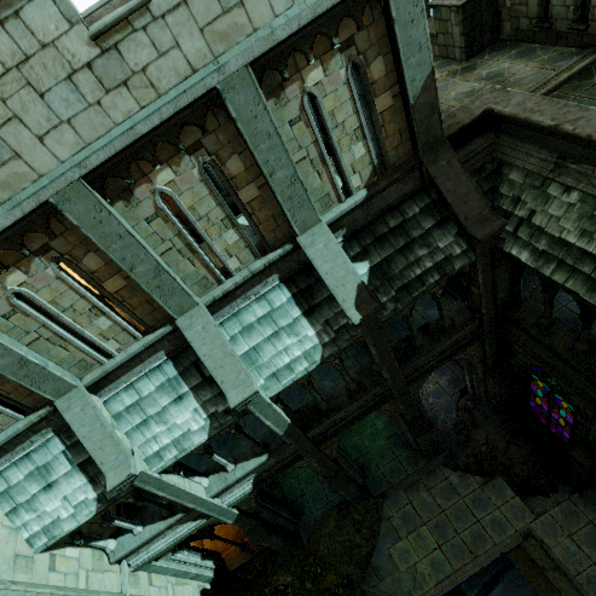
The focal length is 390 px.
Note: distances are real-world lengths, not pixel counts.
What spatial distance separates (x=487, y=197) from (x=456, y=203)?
4.14 ft

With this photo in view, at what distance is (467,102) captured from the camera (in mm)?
9201

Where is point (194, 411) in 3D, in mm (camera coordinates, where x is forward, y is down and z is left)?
(9051, 2700, 2469)

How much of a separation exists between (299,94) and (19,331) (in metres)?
6.89

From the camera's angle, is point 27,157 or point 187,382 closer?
point 27,157

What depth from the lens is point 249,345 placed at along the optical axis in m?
9.04

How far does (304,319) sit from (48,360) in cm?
552

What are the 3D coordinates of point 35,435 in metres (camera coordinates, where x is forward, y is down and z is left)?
(8.82, 3.23, 6.13)

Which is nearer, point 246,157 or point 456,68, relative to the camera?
point 246,157

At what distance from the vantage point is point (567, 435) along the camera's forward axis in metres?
13.4

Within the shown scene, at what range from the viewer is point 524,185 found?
28.2 feet

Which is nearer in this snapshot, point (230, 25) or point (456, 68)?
point (230, 25)

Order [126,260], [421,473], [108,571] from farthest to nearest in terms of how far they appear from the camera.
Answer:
1. [421,473]
2. [108,571]
3. [126,260]

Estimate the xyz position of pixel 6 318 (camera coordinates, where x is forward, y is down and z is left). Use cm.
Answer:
(707, 39, 545)

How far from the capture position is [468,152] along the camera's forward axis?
9.12 m

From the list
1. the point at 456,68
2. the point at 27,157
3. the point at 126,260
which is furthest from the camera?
the point at 456,68

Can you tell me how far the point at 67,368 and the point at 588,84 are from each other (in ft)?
43.1

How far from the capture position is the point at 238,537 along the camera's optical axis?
1542 centimetres

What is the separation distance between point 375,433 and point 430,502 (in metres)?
3.19

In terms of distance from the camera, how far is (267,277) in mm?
8951

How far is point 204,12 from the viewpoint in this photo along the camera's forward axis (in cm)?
555

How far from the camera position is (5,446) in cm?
857

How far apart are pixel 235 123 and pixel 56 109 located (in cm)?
268
